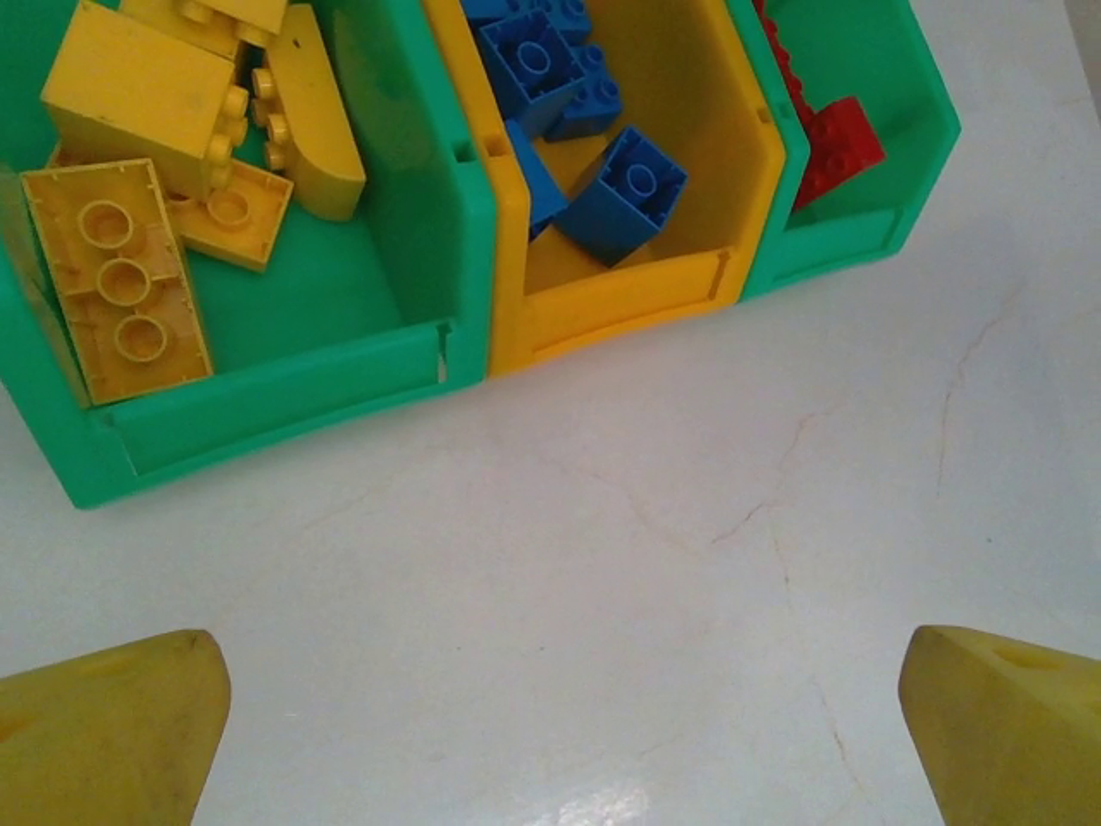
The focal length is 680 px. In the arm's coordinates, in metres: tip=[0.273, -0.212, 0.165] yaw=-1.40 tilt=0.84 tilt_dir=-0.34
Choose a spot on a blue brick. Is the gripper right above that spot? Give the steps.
Blue brick: pixel (632, 188)
Going straight down, the gripper lands at: (348, 624)
Error right in the picture ≈ 0.083 m
Error up in the picture ≈ 0.154 m
Picture right, in the arm's axes = (cos(yaw), sin(yaw)) = (cos(-1.40), sin(-1.40)) = (0.170, -0.985)
Picture up, in the arm's axes = (-sin(yaw), cos(yaw)) = (0.985, 0.170)
Move = error right × picture right + error up × picture up = 0.083 × (0.170, -0.985) + 0.154 × (0.985, 0.170) = (0.166, -0.056) m
Goal = tip + move = (0.273, -0.212) + (0.166, -0.056) = (0.439, -0.268) m
Length of the move = √(0.166² + (-0.056)²) = 0.175 m
Lined up (within 0.02 m)? 0.175 ≥ 0.02, so no
